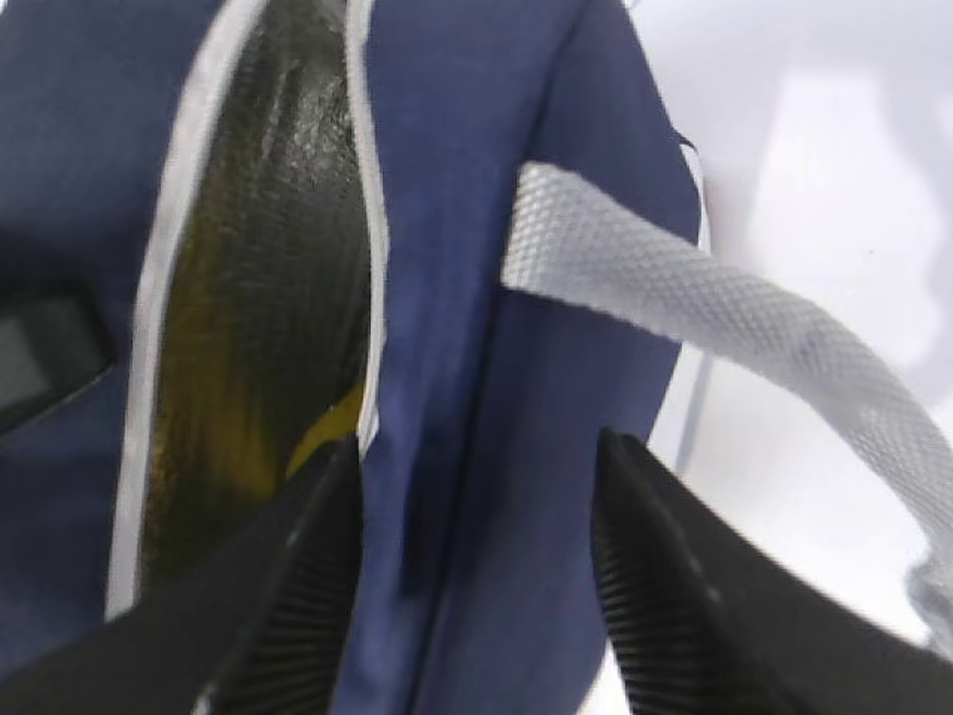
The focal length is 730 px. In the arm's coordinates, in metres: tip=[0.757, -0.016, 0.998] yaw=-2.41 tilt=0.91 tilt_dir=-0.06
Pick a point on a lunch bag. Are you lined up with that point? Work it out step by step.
Lunch bag: at (478, 209)
Going straight down, the gripper lands at: (814, 465)
Offset right in the picture ≈ 0.013 m, after correcting for the viewing angle (in raw pixels, the point is left of the landing spot)
Offset up in the picture ≈ 0.041 m
Picture right, in the arm's axes = (cos(yaw), sin(yaw)) = (cos(-2.41), sin(-2.41)) = (-0.744, -0.668)
Picture up, in the arm's axes = (-sin(yaw), cos(yaw)) = (0.668, -0.744)
Move = offset right × picture right + offset up × picture up = 0.013 × (-0.744, -0.668) + 0.041 × (0.668, -0.744) = (0.018, -0.039) m
Goal = tip + move = (0.757, -0.016) + (0.018, -0.039) = (0.775, -0.055) m
Length of the move = √(0.018² + (-0.039)²) = 0.043 m
Lined up (within 0.02 m)? 0.043 ≥ 0.02, so no
